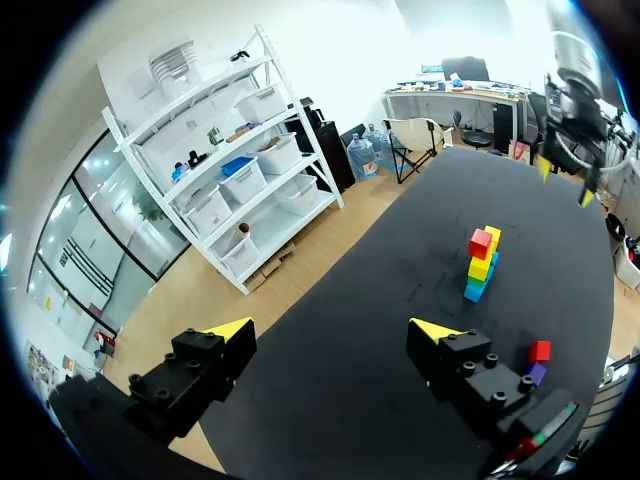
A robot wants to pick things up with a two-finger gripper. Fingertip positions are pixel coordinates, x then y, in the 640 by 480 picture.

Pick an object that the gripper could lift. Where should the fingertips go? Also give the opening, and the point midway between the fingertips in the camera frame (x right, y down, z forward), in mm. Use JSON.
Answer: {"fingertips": [[463, 237], [503, 256]], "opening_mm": 77, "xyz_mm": [240, 4, 266]}

